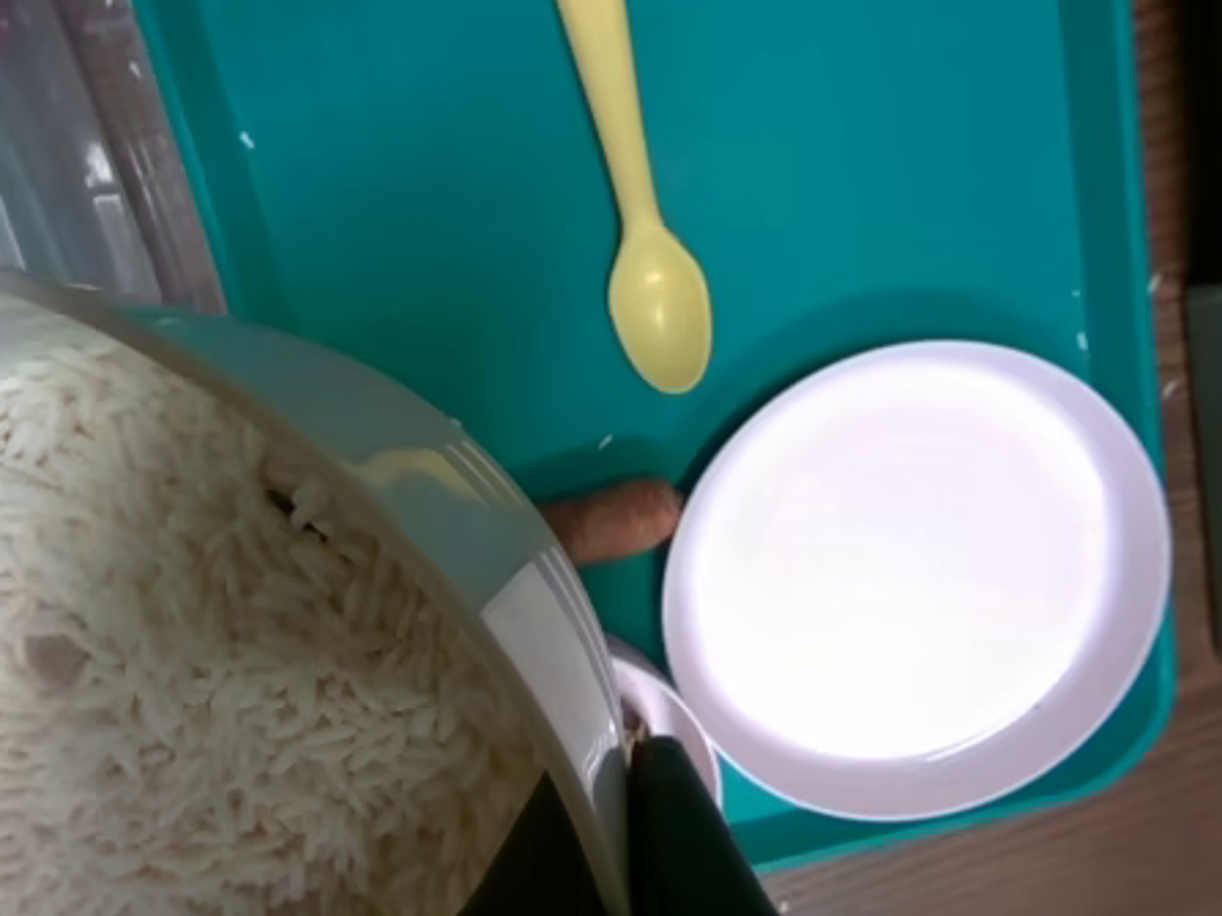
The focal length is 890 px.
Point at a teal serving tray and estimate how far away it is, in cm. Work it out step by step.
Position in the image: (889, 102)
Endpoints: (209, 229), (1141, 229)
Apparent size = 1141 - 209 = 932 px
Physical size ~ 30.9 cm
Depth = focal length * physical size / apparent size = 890 * 30.9 / 932 = 29.5 cm
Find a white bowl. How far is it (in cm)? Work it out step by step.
Position in the image: (914, 589)
Endpoints: (704, 722), (1132, 437)
Apparent size = sqrt((1132 - 704)**2 + (722 - 437)**2) = 514 px
Physical size ~ 18.6 cm
Depth = focal length * physical size / apparent size = 890 * 18.6 / 514 = 32.2 cm
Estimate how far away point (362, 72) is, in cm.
28.6
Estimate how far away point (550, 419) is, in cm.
31.7
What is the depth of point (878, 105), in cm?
29.6
